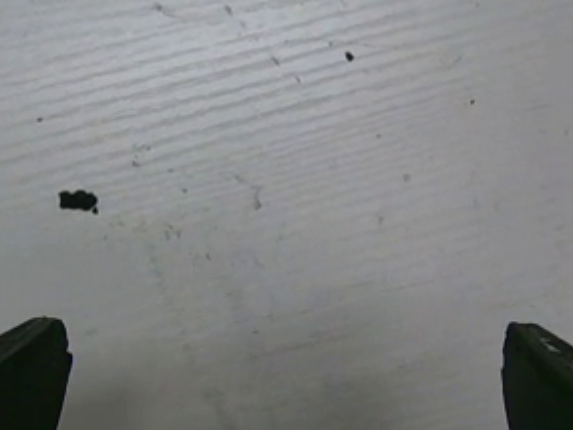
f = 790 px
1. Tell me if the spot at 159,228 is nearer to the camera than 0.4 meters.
yes
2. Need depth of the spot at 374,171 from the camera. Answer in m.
roughly 0.227 meters
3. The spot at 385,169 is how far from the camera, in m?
roughly 0.227 meters
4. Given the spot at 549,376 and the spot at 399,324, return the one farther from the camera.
the spot at 399,324
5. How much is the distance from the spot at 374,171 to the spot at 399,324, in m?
roughly 0.045 meters
